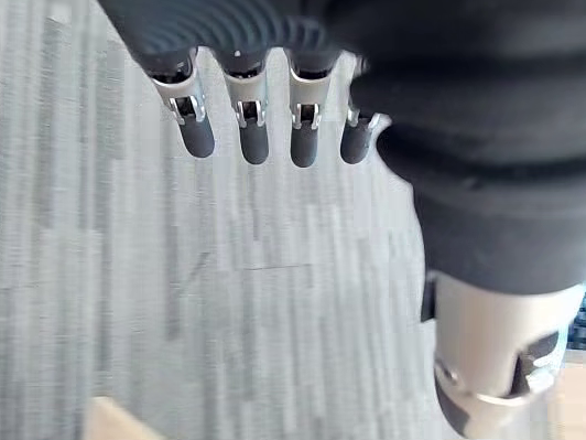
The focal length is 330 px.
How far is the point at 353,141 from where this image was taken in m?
0.132

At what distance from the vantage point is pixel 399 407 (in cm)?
113.4

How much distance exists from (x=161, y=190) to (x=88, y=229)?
151 mm

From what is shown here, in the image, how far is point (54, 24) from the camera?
1.916 feet

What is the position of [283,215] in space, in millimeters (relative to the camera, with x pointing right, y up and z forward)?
(-24, 12, 896)

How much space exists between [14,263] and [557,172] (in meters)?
0.643

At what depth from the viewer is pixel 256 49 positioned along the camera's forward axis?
0.232 feet

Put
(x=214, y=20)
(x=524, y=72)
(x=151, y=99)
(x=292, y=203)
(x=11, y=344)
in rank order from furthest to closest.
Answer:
(x=292, y=203) > (x=151, y=99) > (x=11, y=344) > (x=214, y=20) > (x=524, y=72)

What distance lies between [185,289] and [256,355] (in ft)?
0.777

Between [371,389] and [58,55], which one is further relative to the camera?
[371,389]

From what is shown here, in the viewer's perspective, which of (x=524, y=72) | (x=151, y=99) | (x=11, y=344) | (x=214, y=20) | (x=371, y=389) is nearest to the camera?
(x=524, y=72)

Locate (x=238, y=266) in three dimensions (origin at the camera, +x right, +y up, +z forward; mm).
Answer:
(-125, -107, 771)

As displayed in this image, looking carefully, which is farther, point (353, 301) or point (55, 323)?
point (353, 301)

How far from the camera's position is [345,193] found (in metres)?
1.108

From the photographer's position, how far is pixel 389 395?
1109mm

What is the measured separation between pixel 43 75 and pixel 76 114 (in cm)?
7.3

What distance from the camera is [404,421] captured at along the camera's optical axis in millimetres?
1143

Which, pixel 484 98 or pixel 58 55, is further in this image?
pixel 58 55

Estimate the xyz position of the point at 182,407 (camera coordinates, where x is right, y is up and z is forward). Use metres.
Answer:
(-0.209, -0.355, 0.636)

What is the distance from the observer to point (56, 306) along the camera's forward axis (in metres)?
0.526

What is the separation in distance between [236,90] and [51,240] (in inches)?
21.59

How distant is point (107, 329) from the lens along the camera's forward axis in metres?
0.567

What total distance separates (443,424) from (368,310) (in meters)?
0.654
